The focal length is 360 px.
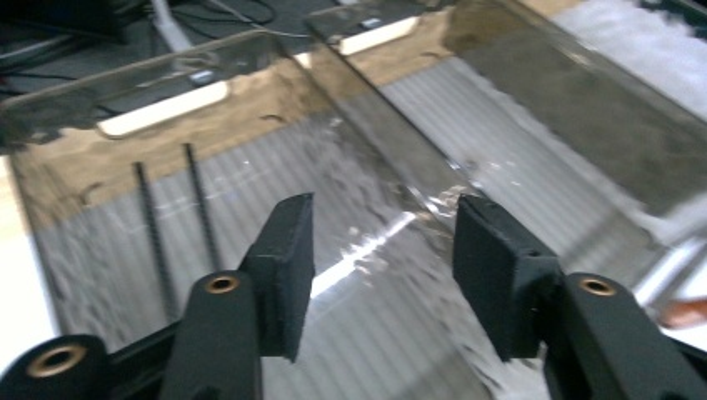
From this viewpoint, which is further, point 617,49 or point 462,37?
point 617,49

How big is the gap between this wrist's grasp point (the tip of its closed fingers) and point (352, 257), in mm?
127

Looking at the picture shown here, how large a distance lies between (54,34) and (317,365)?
1730 mm

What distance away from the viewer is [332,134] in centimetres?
22.7

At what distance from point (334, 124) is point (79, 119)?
149 mm

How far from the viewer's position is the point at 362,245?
241 millimetres

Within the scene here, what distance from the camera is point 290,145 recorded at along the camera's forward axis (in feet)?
0.921

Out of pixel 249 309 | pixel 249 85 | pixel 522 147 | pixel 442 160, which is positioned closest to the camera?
pixel 249 309

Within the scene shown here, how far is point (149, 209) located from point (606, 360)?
25.8 centimetres

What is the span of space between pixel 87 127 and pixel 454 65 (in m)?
0.307

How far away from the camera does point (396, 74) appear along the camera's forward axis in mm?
339

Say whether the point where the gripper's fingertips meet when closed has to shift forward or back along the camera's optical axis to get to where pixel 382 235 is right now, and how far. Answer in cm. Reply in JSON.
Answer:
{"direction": "forward", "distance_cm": 11.7}

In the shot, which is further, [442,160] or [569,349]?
[442,160]

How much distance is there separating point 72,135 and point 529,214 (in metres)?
0.308

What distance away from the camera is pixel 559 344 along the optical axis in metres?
0.066

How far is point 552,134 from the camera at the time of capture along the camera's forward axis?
1.010ft

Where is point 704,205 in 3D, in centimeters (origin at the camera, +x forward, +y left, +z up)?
(29.3, -28.6, -0.5)

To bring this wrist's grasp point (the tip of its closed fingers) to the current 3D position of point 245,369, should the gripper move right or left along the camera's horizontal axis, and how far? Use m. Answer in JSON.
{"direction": "left", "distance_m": 0.024}

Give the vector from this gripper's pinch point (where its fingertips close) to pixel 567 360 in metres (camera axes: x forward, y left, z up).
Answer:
(-0.050, -0.028, -0.021)

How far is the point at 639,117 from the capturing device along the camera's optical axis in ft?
0.803

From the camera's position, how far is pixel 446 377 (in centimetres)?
20.4

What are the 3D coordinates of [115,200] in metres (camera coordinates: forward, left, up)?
(0.243, 0.161, -0.001)

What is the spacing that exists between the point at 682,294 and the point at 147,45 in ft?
5.418

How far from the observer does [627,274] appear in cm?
25.2

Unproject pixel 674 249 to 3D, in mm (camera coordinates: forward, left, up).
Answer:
(268, -240, -37)

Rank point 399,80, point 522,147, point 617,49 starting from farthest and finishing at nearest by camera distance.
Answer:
point 617,49 → point 399,80 → point 522,147

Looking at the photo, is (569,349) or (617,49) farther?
(617,49)
